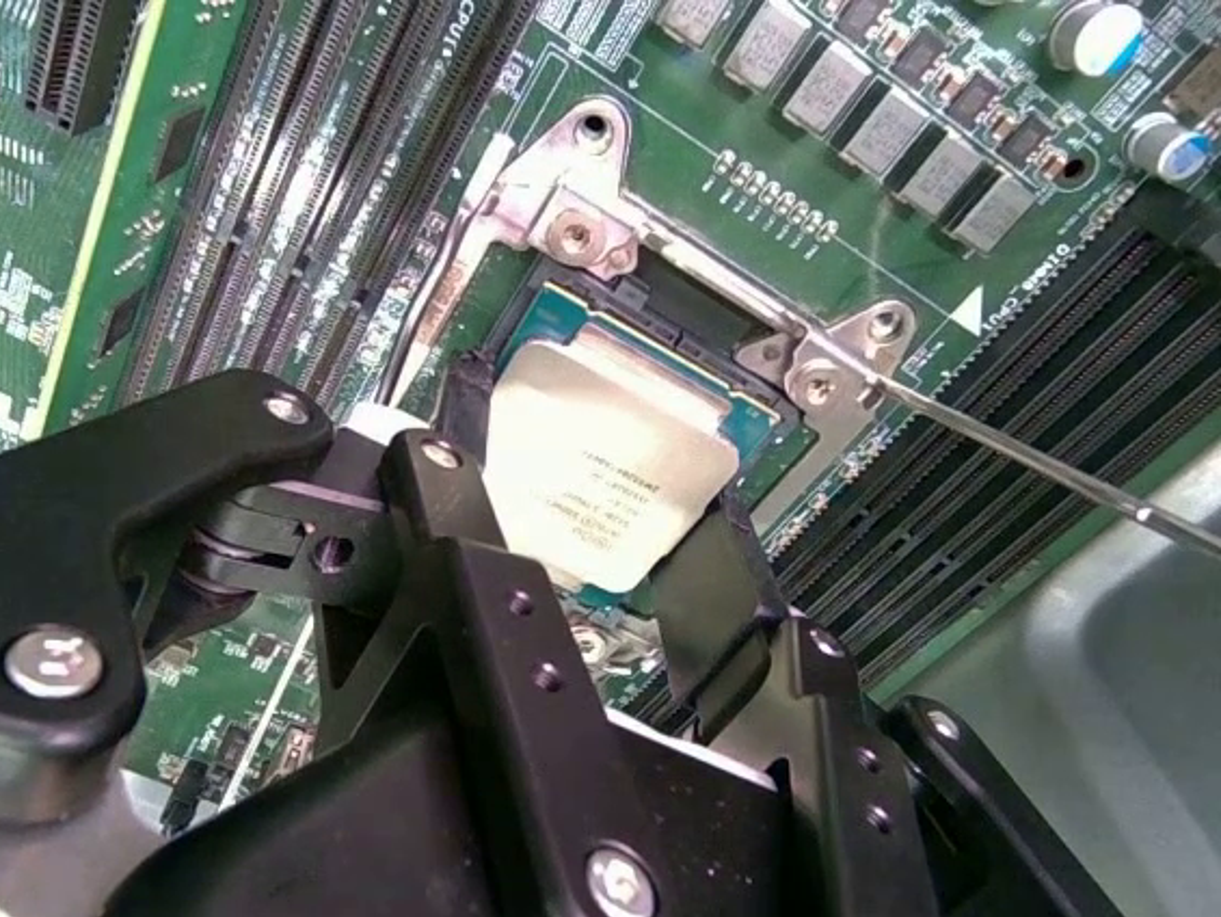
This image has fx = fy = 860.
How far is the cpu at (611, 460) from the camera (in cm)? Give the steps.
Actual span ~ 4.3 cm
Edges: (491, 392), (703, 513)
Span in the image = sqrt((703 - 491)**2 + (513 - 392)**2) = 244 px
Distance from the camera = focal length * actual span / span in the image = 860 * 4.3 / 244 = 15.2 cm
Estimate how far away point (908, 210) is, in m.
0.13
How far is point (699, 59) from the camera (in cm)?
11.7
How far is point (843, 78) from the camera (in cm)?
11.2
